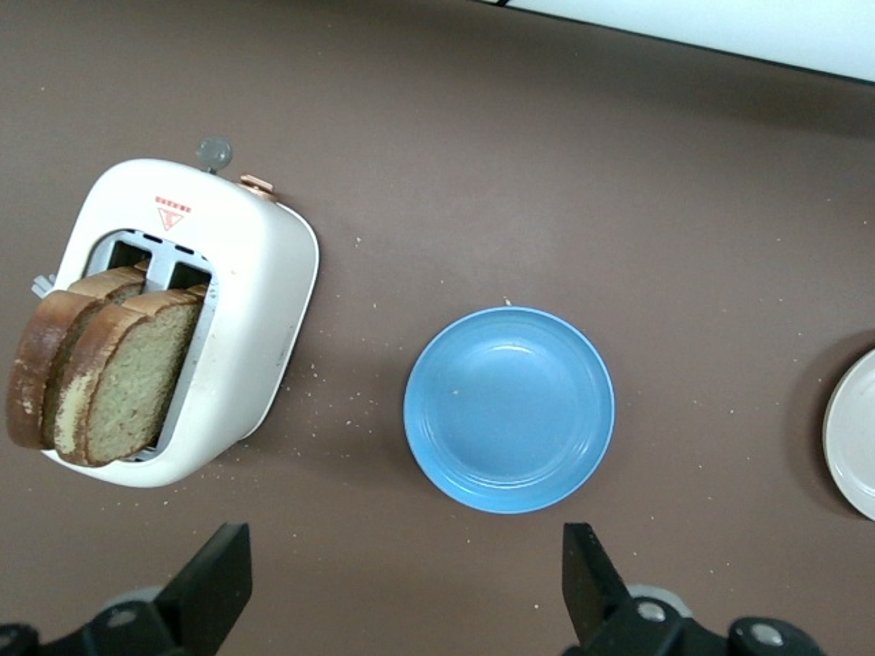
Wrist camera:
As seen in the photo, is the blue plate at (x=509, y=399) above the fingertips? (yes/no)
yes
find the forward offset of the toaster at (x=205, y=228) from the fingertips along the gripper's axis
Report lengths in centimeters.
about 18.8 centimeters
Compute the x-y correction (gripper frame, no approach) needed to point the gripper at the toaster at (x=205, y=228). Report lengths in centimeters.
left: 14.3 centimeters / up: 11.4 centimeters
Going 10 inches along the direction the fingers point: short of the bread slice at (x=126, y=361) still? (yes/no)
no
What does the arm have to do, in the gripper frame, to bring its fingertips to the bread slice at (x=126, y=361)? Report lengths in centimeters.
left: 16.9 centimeters / up: 3.5 centimeters / forward: 13.7 centimeters
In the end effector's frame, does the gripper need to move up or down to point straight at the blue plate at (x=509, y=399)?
down
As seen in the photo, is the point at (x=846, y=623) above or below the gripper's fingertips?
below
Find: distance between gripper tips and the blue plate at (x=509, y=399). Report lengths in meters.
about 0.358 meters
